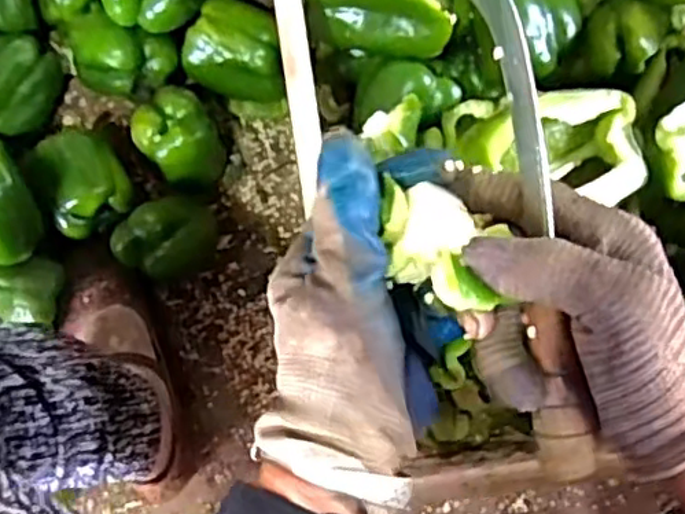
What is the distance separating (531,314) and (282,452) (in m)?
0.112

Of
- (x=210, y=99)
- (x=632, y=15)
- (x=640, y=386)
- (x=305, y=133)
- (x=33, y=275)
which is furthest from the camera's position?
(x=210, y=99)

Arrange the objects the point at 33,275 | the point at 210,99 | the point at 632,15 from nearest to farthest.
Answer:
1. the point at 632,15
2. the point at 33,275
3. the point at 210,99

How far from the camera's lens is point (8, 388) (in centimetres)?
46.1

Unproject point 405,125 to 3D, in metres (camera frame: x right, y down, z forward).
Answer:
(0.047, -0.095, 0.572)

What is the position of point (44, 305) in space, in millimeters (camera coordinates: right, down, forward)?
(-249, 41, 682)

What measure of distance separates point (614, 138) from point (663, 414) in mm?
243

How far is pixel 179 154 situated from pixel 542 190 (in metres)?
0.437

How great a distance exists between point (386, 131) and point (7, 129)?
38.1cm

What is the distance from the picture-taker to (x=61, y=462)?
513 mm

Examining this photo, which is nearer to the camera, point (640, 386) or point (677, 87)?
point (640, 386)

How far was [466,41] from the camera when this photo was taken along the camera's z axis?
61.5 centimetres

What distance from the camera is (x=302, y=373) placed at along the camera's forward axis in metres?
0.300

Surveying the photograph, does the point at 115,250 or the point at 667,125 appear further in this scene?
the point at 115,250

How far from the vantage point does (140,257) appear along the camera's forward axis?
2.216 feet

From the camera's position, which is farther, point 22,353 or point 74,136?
point 74,136

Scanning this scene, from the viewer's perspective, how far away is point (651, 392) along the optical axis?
10.89 inches

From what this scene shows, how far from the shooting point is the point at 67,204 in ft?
2.226

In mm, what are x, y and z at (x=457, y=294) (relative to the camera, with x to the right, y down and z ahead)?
(44, 14, 296)

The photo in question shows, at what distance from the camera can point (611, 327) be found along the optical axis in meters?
0.276

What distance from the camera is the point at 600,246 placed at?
29.9 centimetres

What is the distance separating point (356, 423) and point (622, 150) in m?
0.277

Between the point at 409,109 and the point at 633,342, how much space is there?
1.098ft
